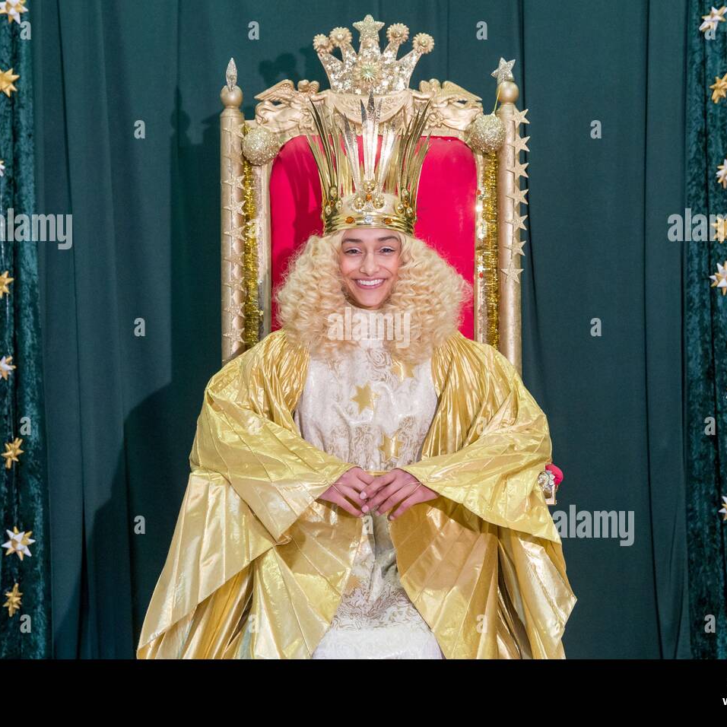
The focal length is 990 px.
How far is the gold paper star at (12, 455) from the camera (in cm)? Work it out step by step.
Edge pixels: (17, 438), (8, 469)
True size ≈ 10.3 cm
Size in the image = √((17 − 8)² + (469 − 438)²) = 32 px
Depth = focal length × true size / size in the image = 990 × 10.3 / 32 = 318.7 cm
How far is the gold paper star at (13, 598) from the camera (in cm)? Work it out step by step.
Edge pixels: (15, 583), (11, 617)
True size ≈ 11.0 cm
Size in the image = √((15 − 11)² + (617 − 583)²) = 34 px
Depth = focal length × true size / size in the image = 990 × 11.0 / 34 = 320.3 cm
